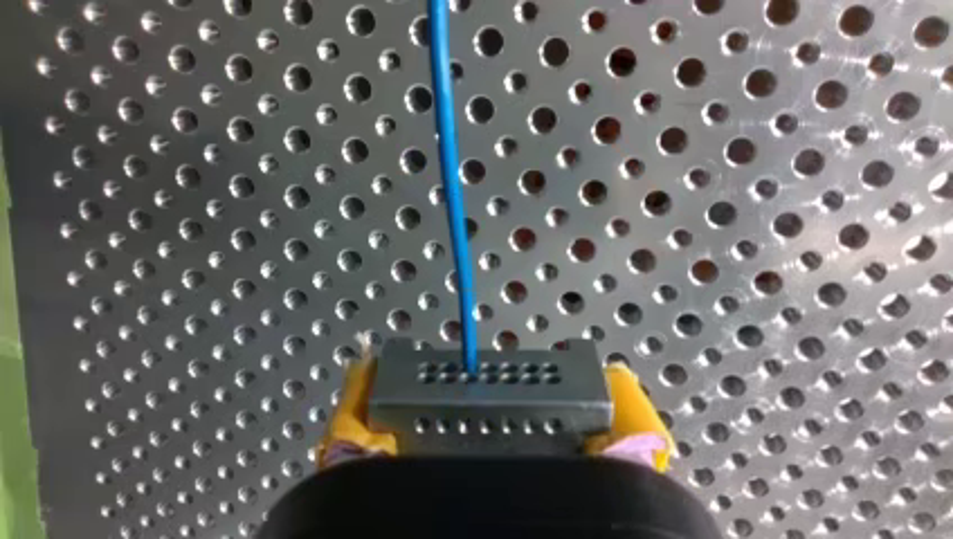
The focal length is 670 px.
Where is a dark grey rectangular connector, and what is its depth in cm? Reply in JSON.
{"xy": [524, 409], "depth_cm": 11.4}
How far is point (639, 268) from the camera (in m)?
0.228
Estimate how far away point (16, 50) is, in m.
0.231
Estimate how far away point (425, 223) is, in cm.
23.2
